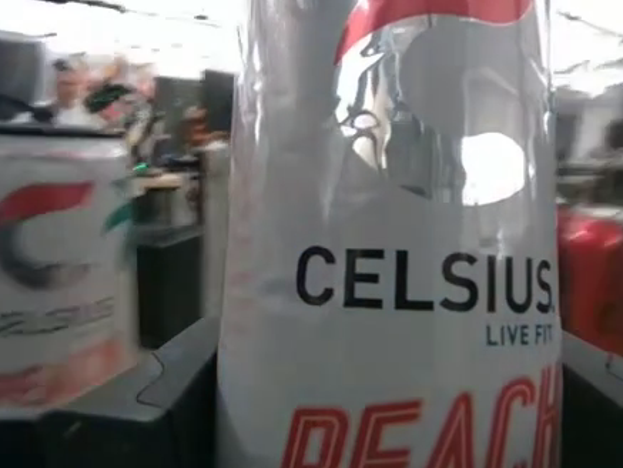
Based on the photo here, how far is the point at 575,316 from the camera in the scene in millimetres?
279

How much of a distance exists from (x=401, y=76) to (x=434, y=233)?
0.87 inches

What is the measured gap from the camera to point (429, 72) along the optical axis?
0.063m

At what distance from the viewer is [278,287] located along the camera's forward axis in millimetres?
65

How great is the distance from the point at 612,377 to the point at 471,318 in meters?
0.025

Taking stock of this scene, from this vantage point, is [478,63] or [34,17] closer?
[478,63]

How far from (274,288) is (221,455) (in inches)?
1.08

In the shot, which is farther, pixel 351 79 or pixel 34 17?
pixel 34 17

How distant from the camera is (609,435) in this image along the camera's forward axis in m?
0.063

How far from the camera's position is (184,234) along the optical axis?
247.6 cm

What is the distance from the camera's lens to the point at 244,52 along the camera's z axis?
76 millimetres

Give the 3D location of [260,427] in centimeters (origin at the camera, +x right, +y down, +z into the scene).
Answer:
(-0.7, 2.6, 6.3)

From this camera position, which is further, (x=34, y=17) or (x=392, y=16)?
(x=34, y=17)

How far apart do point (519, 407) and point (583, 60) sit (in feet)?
18.050

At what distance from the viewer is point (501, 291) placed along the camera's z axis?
6.2 cm

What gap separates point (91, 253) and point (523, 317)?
0.190 meters

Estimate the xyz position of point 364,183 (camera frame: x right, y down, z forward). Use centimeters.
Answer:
(0.7, -0.7, 6.3)

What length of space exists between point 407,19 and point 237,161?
0.108ft

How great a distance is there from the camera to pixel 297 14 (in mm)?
68

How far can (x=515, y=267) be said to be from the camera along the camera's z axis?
6.3 cm

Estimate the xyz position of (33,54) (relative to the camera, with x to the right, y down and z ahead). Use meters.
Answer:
(-1.954, -1.259, 3.277)
